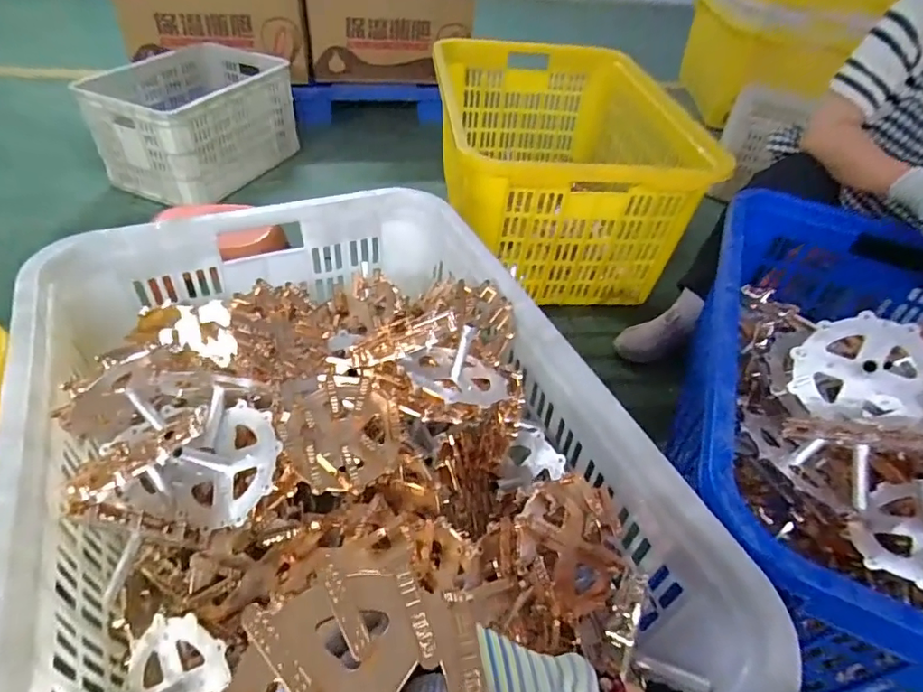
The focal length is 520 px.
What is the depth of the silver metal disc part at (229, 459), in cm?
55.2
